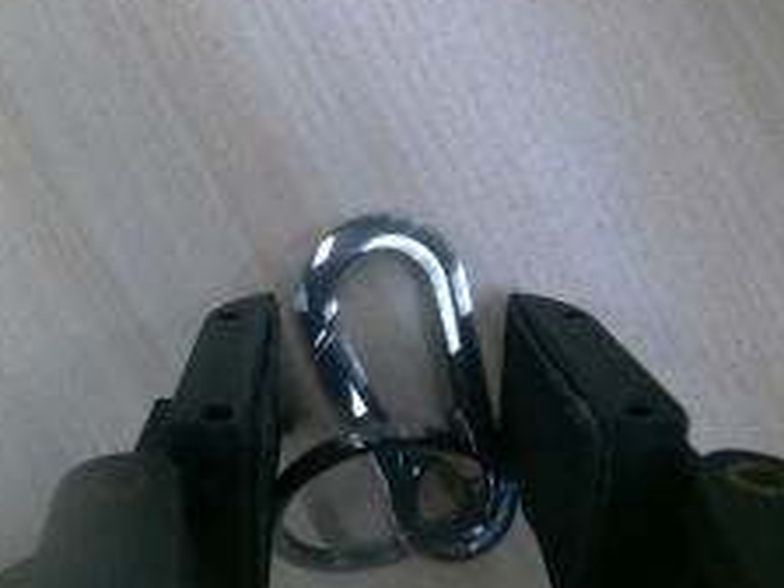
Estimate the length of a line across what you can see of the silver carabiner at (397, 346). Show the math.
True size ~ 5.0 cm
Edge pixels: (397, 215), (397, 558)
Size in the image = 558 - 215 = 343 px
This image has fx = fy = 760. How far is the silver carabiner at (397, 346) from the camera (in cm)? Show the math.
Depth = focal length * true size / size in the image = 760 * 5.0 / 343 = 11.1 cm
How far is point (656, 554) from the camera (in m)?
0.072
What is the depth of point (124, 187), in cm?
10.8
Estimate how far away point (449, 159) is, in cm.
10.7
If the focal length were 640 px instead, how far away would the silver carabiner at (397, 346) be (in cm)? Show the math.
Depth = focal length * true size / size in the image = 640 * 5.0 / 343 = 9.3 cm
